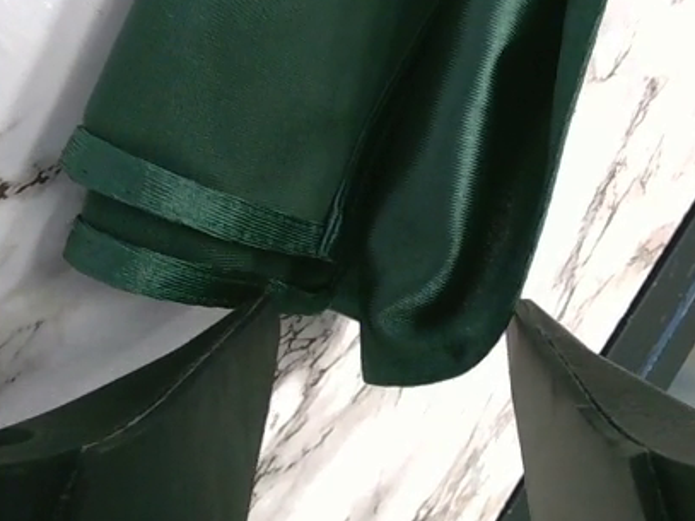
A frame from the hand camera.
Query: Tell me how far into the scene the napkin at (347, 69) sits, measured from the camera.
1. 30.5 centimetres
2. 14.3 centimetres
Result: 2.
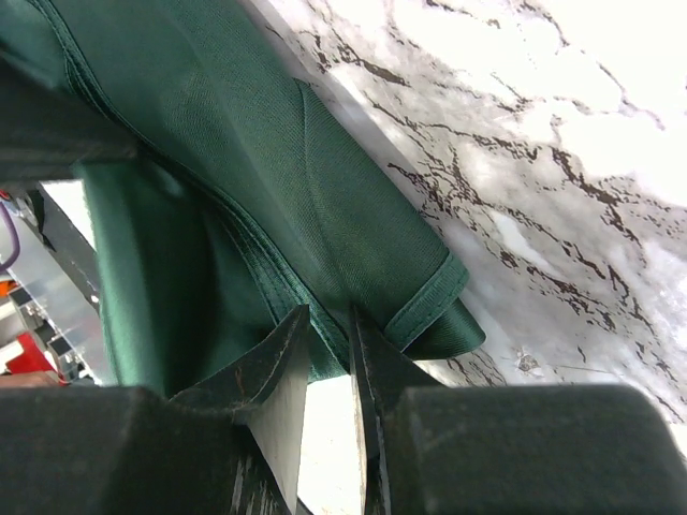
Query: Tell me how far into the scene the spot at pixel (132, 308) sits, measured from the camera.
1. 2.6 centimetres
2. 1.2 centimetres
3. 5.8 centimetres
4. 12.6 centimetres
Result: 4.
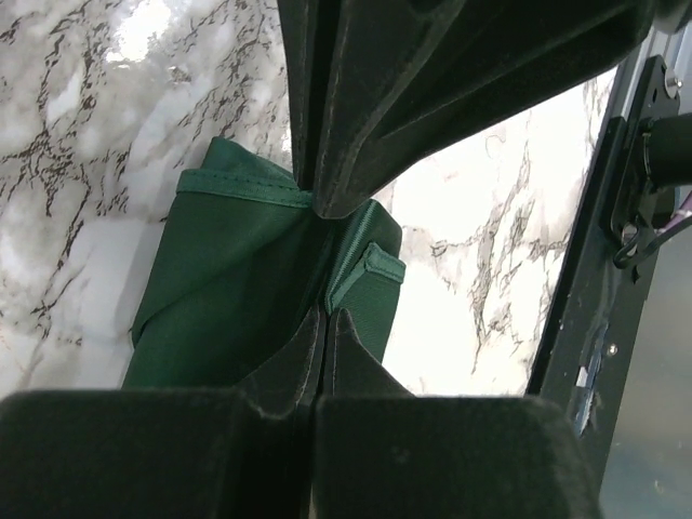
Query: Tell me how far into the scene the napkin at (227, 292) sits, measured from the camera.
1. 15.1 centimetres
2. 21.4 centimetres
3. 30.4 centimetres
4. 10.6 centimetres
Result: 1.
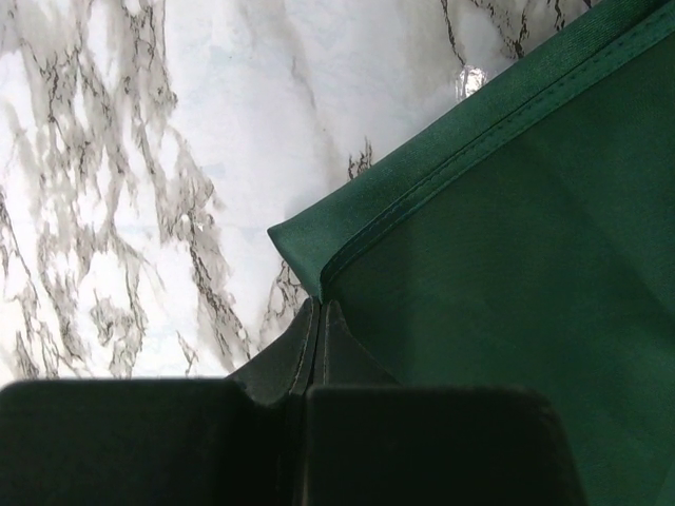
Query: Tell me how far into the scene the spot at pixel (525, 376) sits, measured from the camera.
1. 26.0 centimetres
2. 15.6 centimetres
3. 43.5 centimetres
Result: 2.
